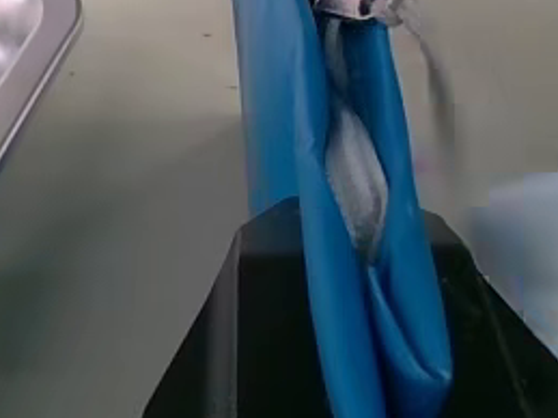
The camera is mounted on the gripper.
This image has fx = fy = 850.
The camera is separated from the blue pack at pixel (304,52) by 0.088 m.
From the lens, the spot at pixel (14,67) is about 0.212 m away.
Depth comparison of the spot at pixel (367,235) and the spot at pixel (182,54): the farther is the spot at pixel (182,54).
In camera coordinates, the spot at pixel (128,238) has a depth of 0.196 m.
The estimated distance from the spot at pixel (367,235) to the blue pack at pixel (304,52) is 0.025 m.
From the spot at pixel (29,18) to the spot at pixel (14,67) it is 0.035 m.
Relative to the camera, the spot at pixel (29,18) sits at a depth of 0.241 m.
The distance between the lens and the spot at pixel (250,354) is 0.066 m.
